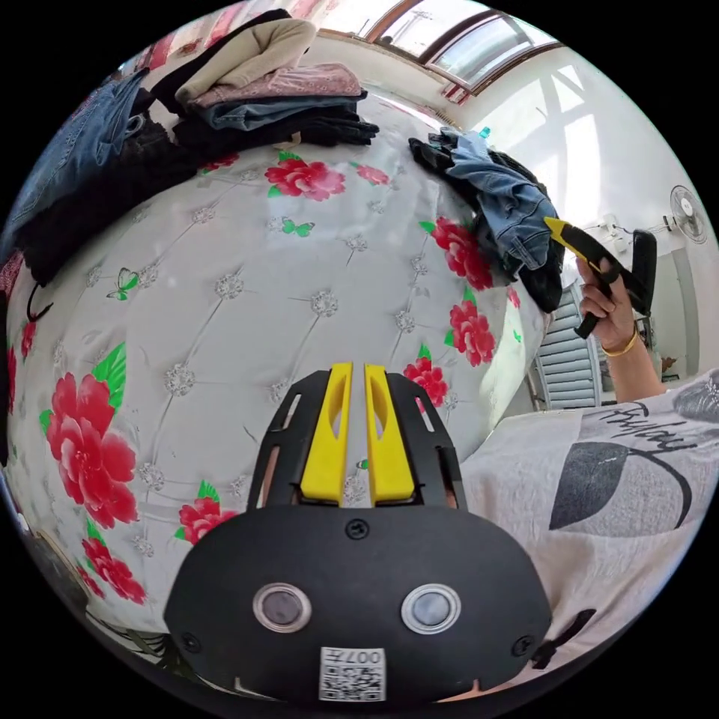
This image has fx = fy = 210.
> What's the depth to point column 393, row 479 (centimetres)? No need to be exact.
6 centimetres.
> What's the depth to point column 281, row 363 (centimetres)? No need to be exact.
22 centimetres.
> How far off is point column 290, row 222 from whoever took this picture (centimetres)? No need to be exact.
26 centimetres.
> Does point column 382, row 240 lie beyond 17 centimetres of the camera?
Yes.
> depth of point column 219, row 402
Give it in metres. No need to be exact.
0.19 metres.
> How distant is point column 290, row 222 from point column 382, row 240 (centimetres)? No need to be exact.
15 centimetres.
